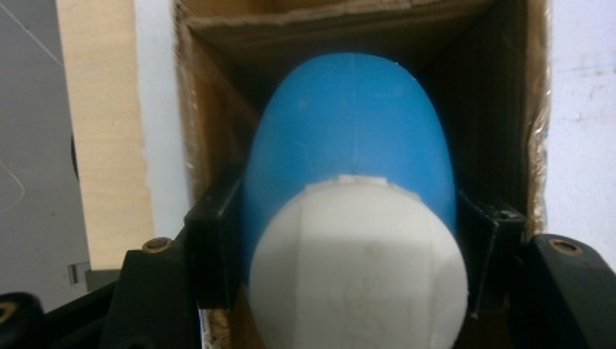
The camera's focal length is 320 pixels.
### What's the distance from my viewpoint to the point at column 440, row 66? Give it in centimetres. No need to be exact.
13

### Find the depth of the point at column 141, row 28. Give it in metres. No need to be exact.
0.27

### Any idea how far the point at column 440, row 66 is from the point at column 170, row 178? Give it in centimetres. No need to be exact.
23

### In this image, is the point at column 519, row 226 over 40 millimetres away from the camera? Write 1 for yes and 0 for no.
1

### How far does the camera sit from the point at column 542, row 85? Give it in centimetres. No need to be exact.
8

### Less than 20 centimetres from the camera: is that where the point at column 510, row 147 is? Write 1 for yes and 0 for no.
1

